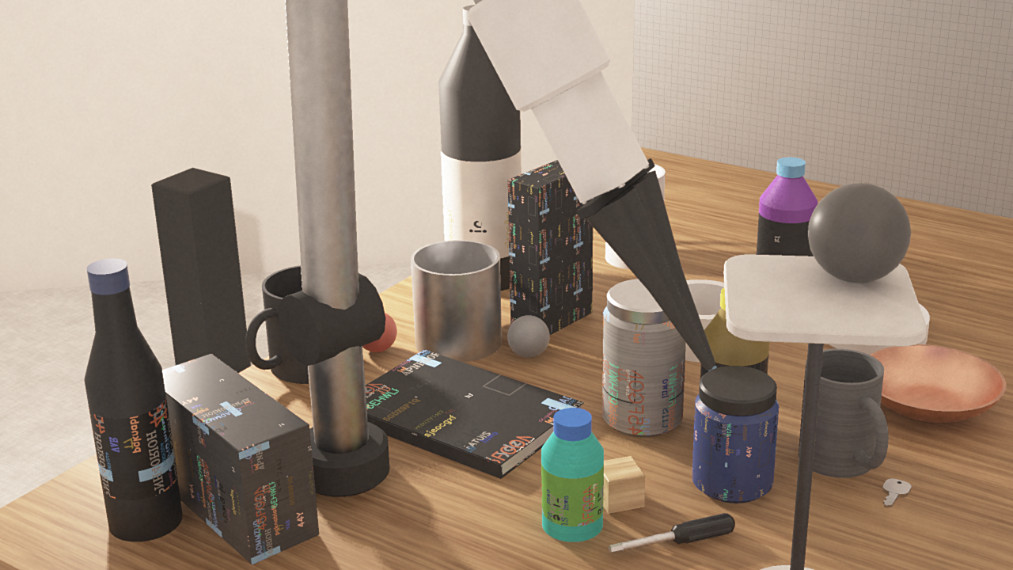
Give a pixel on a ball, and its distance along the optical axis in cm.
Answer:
(528,336), 136.6 cm

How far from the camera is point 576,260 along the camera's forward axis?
56.49 inches

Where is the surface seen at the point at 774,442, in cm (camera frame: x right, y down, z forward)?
(22.2, 13.0, 113.4)

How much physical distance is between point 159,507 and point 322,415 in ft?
0.49

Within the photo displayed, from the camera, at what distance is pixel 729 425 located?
3.642 ft

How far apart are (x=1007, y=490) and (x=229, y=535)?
0.65m

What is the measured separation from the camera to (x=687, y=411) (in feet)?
4.22

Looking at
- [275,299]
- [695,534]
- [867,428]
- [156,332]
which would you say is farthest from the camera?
[156,332]

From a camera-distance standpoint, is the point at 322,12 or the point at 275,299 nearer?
the point at 322,12

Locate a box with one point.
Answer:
(240,459)

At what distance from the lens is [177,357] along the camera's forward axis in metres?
3.19

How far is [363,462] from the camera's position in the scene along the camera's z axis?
1.16 m

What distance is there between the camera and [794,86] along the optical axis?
1.81m

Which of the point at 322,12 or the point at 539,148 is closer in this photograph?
the point at 322,12

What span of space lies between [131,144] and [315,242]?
2630mm

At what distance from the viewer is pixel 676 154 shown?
1.95 meters

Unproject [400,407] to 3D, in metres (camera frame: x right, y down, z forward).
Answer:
(-0.098, 0.114, 1.274)

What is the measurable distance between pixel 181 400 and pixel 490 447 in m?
0.27

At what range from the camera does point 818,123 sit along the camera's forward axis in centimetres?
180.8
